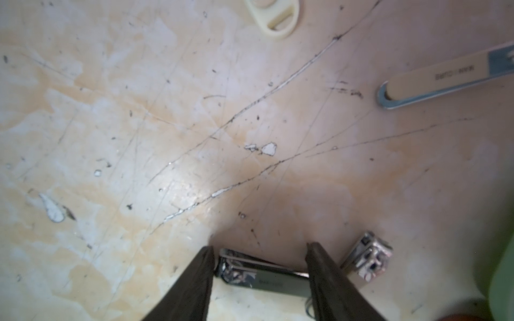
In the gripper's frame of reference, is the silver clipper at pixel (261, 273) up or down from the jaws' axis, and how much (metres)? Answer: down 0.004 m
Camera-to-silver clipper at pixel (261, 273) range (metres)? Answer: 0.094 m
